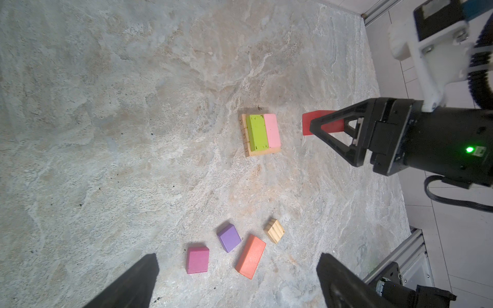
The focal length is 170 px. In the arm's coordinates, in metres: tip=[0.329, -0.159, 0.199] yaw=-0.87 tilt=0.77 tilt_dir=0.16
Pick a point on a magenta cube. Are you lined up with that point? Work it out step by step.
Magenta cube: pixel (197, 258)
Where the gripper would land if it went straight down: (179, 221)
Error right in the image ≈ 0.027 m
Error up in the image ≈ -0.049 m
Image right, in the arm's axes = (cos(yaw), sin(yaw)) = (cos(-0.87), sin(-0.87)) = (0.645, -0.764)
Image up, in the arm's axes = (-sin(yaw), cos(yaw)) = (0.764, 0.645)
Move = error right × image right + error up × image up = 0.027 × (0.645, -0.764) + (-0.049) × (0.764, 0.645) = (-0.020, -0.052) m
Goal = tip + move = (0.329, -0.159) + (-0.020, -0.052) = (0.309, -0.211) m
Length of the move = √((-0.020)² + (-0.052)²) = 0.056 m
Lined up (within 0.02 m)? 0.056 ≥ 0.02, so no
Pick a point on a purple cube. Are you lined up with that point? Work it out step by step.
Purple cube: pixel (228, 235)
Where the gripper would land if it went straight down: (179, 221)
Error right in the image ≈ 0.075 m
Error up in the image ≈ -0.024 m
Image right, in the arm's axes = (cos(yaw), sin(yaw)) = (cos(-0.87), sin(-0.87)) = (0.645, -0.764)
Image up, in the arm's axes = (-sin(yaw), cos(yaw)) = (0.764, 0.645)
Move = error right × image right + error up × image up = 0.075 × (0.645, -0.764) + (-0.024) × (0.764, 0.645) = (0.030, -0.073) m
Goal = tip + move = (0.329, -0.159) + (0.030, -0.073) = (0.359, -0.232) m
Length of the move = √(0.030² + (-0.073)²) = 0.079 m
Lined up (within 0.02 m)? 0.079 ≥ 0.02, so no
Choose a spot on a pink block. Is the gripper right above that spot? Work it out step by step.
Pink block: pixel (269, 117)
Where the gripper would land if it went straight down: (179, 221)
Error right in the image ≈ 0.148 m
Error up in the image ≈ 0.171 m
Image right, in the arm's axes = (cos(yaw), sin(yaw)) = (cos(-0.87), sin(-0.87)) = (0.645, -0.764)
Image up, in the arm's axes = (-sin(yaw), cos(yaw)) = (0.764, 0.645)
Move = error right × image right + error up × image up = 0.148 × (0.645, -0.764) + 0.171 × (0.764, 0.645) = (0.226, -0.003) m
Goal = tip + move = (0.329, -0.159) + (0.226, -0.003) = (0.555, -0.162) m
Length of the move = √(0.226² + (-0.003)²) = 0.226 m
Lined up (within 0.02 m)? 0.226 ≥ 0.02, so no
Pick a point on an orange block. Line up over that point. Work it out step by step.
Orange block: pixel (250, 257)
Where the gripper would land if it went straight down: (179, 221)
Error right in the image ≈ 0.117 m
Error up in the image ≈ -0.061 m
Image right, in the arm's axes = (cos(yaw), sin(yaw)) = (cos(-0.87), sin(-0.87)) = (0.645, -0.764)
Image up, in the arm's axes = (-sin(yaw), cos(yaw)) = (0.764, 0.645)
Move = error right × image right + error up × image up = 0.117 × (0.645, -0.764) + (-0.061) × (0.764, 0.645) = (0.029, -0.129) m
Goal = tip + move = (0.329, -0.159) + (0.029, -0.129) = (0.358, -0.288) m
Length of the move = √(0.029² + (-0.129)²) = 0.132 m
Lined up before the move (within 0.02 m)? 0.132 ≥ 0.02, so no
